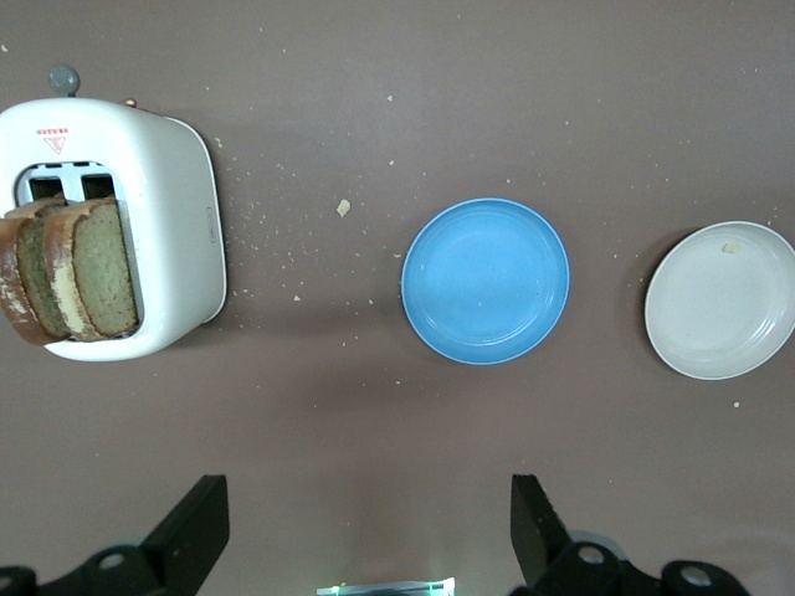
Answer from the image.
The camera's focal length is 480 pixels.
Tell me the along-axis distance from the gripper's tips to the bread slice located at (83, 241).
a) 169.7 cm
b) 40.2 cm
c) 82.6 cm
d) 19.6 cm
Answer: d
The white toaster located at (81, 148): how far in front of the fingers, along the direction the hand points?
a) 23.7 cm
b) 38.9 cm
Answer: a
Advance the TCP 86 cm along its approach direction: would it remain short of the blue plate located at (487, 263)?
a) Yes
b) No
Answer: b
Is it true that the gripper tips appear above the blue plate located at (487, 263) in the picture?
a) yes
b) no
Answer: b
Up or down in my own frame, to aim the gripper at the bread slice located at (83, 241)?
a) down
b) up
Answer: b
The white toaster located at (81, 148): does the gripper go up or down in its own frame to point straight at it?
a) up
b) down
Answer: a
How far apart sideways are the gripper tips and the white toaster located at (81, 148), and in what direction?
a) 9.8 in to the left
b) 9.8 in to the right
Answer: a
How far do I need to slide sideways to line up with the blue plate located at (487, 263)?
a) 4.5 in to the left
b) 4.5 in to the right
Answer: b
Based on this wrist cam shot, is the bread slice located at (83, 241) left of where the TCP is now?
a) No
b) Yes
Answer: b
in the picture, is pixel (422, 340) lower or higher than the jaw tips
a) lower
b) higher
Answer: b
